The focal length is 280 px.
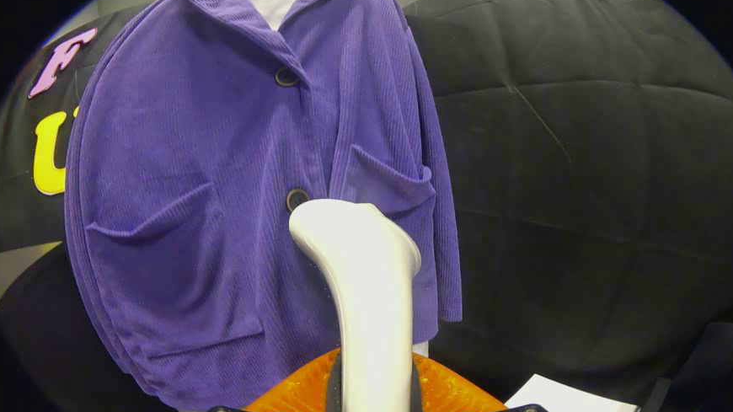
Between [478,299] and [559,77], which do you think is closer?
[559,77]

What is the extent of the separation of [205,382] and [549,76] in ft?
2.693

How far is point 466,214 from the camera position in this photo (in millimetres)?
693

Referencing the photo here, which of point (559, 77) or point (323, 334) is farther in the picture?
point (559, 77)

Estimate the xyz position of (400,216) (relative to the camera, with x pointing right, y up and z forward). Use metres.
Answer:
(0.031, -0.011, 0.250)

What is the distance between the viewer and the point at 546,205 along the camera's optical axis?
0.516 m

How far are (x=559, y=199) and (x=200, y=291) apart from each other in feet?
2.078

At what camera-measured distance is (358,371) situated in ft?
0.317

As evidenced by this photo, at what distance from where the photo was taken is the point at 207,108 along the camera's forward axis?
183 mm

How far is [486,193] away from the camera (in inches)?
25.21

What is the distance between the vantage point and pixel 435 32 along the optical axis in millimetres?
703

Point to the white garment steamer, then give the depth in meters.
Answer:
(367, 291), 0.122 meters

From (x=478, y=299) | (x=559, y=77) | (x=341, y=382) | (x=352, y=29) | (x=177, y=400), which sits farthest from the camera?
(x=478, y=299)

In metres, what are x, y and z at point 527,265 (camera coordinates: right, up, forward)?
(0.378, -0.152, 0.556)

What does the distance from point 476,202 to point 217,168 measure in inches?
24.28

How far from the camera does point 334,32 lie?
0.225m

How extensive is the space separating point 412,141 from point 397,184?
0.075 meters

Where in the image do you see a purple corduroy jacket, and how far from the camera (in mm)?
[207, 172], 186 mm

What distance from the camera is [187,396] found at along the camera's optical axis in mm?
150
